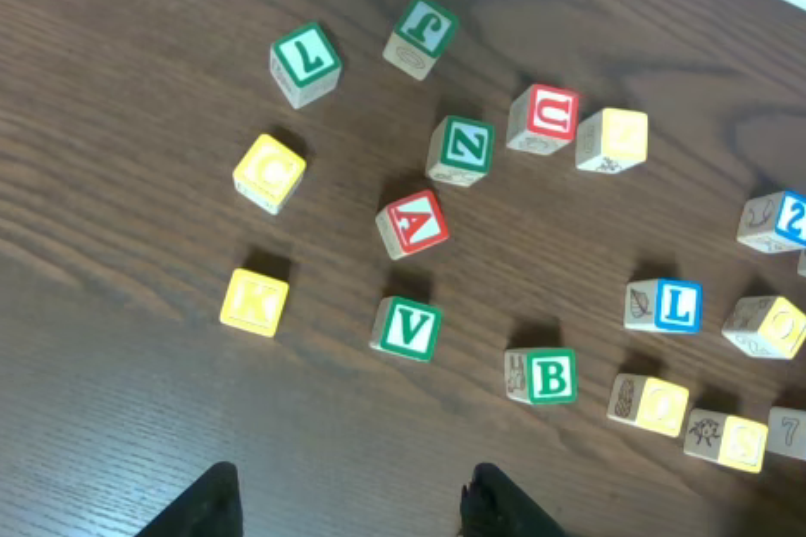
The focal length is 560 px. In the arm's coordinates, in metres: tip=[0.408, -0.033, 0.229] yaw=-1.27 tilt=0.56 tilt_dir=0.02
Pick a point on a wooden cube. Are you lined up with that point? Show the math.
Wooden cube: at (767, 326)
Spot straight below the gripper: (275, 387)
Gap right in the image ≈ 0.299 m
Gap up in the image ≈ 0.039 m
Image right, in the arm's axes = (cos(yaw), sin(yaw)) = (cos(-1.27), sin(-1.27)) = (0.296, -0.955)
Image up, in the arm's axes = (-sin(yaw), cos(yaw)) = (0.955, 0.296)
Move = gap right * image right + gap up * image up = 0.299 * (0.296, -0.955) + 0.039 * (0.955, 0.296) = (0.126, -0.274) m
Target = tip + move = (0.408, -0.033) + (0.126, -0.274) = (0.534, -0.307) m
Distance to move = sqrt(0.126^2 + (-0.274)^2) = 0.302 m
Lined up (within 0.02 m)? 0.302 >= 0.02, so no
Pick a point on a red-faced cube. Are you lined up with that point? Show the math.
Red-faced cube: at (541, 128)
Spot straight below the gripper: (275, 387)
Gap right in the image ≈ 0.150 m
Gap up in the image ≈ 0.153 m
Image right, in the arm's axes = (cos(yaw), sin(yaw)) = (cos(-1.27), sin(-1.27)) = (0.296, -0.955)
Image up, in the arm's axes = (-sin(yaw), cos(yaw)) = (0.955, 0.296)
Move = gap right * image right + gap up * image up = 0.150 * (0.296, -0.955) + 0.153 * (0.955, 0.296) = (0.191, -0.098) m
Target = tip + move = (0.408, -0.033) + (0.191, -0.098) = (0.599, -0.131) m
Distance to move = sqrt(0.191^2 + (-0.098)^2) = 0.215 m
Lined up (within 0.02 m)? 0.215 >= 0.02, so no
